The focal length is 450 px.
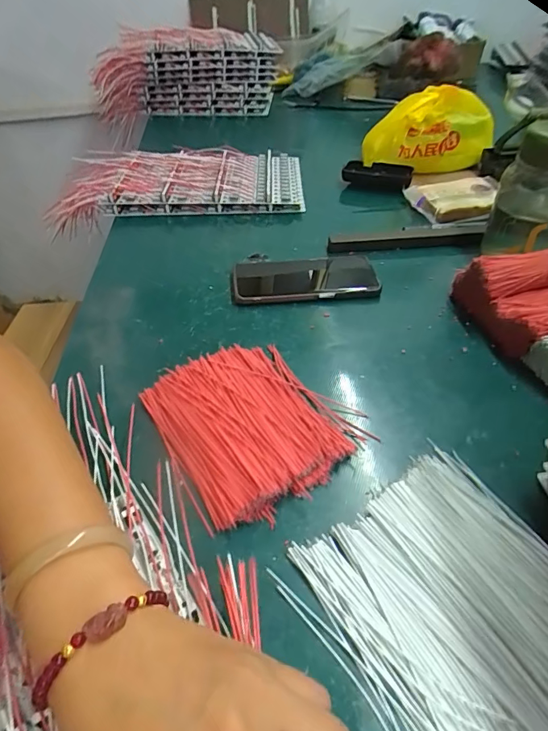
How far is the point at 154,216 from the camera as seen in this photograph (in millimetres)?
665

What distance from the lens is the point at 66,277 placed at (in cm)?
165.6

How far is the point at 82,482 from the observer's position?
258 millimetres

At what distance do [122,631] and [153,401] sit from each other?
0.204 meters

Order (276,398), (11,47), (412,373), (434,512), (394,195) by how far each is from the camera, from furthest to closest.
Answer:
(11,47)
(394,195)
(412,373)
(276,398)
(434,512)

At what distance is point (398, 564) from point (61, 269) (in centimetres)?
168.2

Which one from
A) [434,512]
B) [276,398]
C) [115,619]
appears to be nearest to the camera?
[115,619]

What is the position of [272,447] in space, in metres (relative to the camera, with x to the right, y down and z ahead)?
(-0.001, 0.061, 0.330)

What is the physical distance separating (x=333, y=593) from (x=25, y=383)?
0.770 ft

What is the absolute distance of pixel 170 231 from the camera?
26.09 inches

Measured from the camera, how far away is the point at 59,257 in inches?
63.66

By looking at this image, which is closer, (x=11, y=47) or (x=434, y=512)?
(x=434, y=512)

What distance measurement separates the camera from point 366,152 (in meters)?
0.753

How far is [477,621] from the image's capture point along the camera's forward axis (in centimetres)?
24.8

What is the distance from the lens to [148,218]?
2.185 ft

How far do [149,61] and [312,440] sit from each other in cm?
99.3

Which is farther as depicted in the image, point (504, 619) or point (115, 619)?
point (504, 619)

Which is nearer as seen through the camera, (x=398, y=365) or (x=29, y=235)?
(x=398, y=365)

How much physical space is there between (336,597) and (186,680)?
11.8cm

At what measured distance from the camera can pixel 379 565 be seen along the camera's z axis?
27.7 cm

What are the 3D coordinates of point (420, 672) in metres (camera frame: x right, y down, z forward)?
(0.077, 0.162, 0.235)

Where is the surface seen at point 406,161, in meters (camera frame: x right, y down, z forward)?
(0.214, -0.330, 0.724)

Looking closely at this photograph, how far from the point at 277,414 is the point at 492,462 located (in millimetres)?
170
